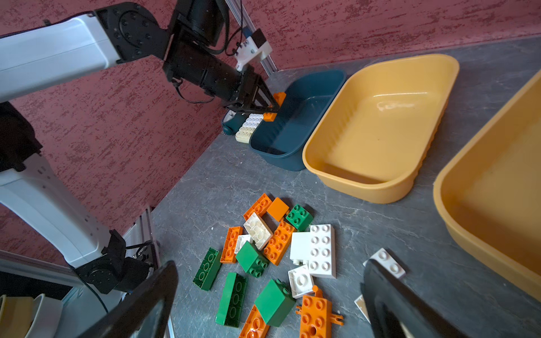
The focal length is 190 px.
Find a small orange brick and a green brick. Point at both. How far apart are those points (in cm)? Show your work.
Small orange brick: at (260, 207), depth ≈ 39.1 cm
Green brick: at (228, 316), depth ≈ 28.1 cm
Gap across the image ≈ 13.6 cm
Depth gap = 39.1 − 28.1 = 11.0 cm
Total distance = √(gap across the image² + depth gap²) = √(13.6² + 11.0²) = 17.5 cm
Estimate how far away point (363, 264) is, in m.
0.245
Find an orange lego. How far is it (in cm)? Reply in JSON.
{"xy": [228, 252], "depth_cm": 36.9}
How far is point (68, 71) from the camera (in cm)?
24.3
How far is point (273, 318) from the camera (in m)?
0.243
